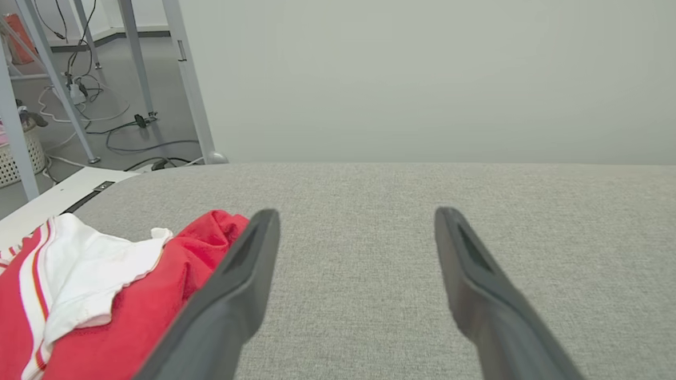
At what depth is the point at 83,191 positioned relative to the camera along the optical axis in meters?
0.807

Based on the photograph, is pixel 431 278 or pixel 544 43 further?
pixel 544 43

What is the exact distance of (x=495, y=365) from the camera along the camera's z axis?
0.068m

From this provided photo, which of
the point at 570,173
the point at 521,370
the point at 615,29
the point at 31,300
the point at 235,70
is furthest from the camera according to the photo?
the point at 235,70

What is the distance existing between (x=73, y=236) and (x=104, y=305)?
114 mm

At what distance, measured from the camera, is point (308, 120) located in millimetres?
695

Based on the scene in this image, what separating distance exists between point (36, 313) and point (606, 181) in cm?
51.4

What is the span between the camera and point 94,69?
223.1 centimetres

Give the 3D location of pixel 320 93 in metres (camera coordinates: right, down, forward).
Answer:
(-0.031, -0.164, 0.663)

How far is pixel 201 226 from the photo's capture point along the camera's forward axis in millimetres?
301

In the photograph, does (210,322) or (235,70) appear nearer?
(210,322)

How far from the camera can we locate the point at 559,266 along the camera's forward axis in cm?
29.7

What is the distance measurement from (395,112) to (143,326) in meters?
0.530

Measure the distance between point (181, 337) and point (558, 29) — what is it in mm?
646

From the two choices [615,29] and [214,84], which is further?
[214,84]

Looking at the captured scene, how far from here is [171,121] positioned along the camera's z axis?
1.565 m

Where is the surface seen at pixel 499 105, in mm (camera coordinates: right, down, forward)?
(261, -137, 626)

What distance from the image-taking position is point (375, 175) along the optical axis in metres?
0.441

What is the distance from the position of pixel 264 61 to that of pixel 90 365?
0.539m

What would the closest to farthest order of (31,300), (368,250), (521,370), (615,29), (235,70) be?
(521,370), (31,300), (368,250), (615,29), (235,70)

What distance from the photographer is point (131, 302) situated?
0.232 meters

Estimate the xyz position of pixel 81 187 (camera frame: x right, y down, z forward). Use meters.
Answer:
(-0.548, -0.006, 0.827)

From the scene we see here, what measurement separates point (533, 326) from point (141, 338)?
0.216 metres
